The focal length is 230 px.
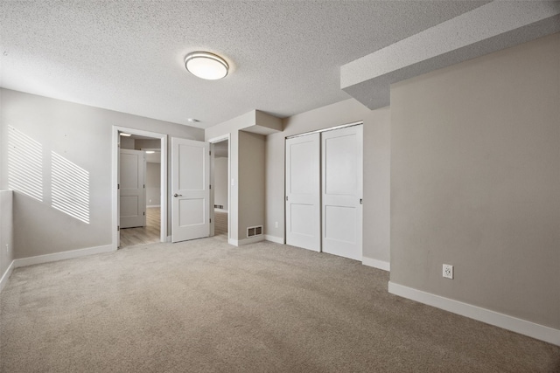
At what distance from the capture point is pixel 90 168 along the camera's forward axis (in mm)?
3912

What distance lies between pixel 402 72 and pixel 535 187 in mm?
1454

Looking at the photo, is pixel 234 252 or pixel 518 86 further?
pixel 234 252

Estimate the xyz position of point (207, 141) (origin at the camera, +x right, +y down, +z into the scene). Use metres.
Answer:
(-1.65, -1.02, 5.32)

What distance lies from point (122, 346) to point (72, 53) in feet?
9.13

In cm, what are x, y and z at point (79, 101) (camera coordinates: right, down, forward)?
(-322, -136, 372)

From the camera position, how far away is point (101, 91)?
3.30 metres

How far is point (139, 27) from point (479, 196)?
3.26 metres

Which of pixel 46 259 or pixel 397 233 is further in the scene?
pixel 46 259

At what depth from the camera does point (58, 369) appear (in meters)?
1.42

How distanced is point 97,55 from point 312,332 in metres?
3.33

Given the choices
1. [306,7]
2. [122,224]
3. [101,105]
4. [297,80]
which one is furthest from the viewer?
[122,224]

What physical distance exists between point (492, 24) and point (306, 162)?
2866mm

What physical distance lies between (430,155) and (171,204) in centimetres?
450

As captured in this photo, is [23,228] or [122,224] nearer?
[23,228]

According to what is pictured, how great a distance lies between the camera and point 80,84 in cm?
308

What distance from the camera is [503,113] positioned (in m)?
1.90

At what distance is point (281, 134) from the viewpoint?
186 inches

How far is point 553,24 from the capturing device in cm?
164

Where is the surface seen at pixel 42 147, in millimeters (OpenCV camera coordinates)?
(-3573, -592, 3496)

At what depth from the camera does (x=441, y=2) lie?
1.73 meters

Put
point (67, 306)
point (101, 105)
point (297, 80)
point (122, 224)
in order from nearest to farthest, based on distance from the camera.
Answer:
point (67, 306) < point (297, 80) < point (101, 105) < point (122, 224)

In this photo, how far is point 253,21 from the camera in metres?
1.93
